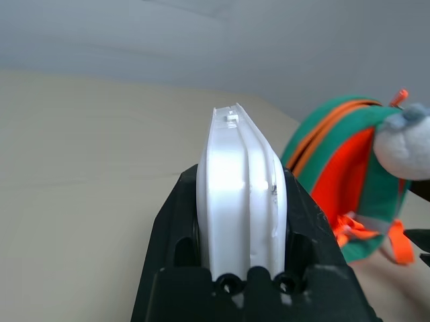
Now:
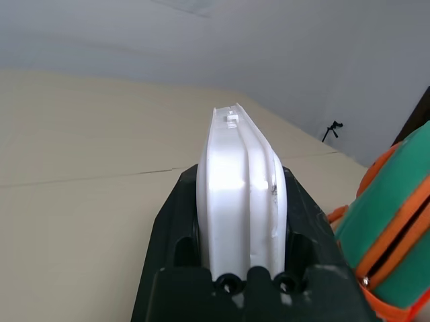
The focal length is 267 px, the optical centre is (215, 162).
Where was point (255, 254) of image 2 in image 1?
moved
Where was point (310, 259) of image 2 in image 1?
on the gripper
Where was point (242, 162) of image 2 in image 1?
moved
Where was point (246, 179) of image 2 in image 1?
moved
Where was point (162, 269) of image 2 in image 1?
on the gripper
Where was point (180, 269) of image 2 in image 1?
on the gripper
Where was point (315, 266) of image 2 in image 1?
on the gripper
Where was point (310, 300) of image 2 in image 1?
on the gripper
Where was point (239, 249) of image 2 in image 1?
moved
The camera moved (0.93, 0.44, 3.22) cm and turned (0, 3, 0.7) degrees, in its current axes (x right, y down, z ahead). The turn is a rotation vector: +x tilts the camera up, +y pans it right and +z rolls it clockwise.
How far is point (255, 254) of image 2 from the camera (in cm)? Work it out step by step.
Same point in image 1: it moved, so can't triangulate
Depth by eye ~ 7.6 cm
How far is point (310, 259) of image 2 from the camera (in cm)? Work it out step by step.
Same point in image 1: it moves with the camera, so can't triangulate
Depth by eye ~ 6.9 cm
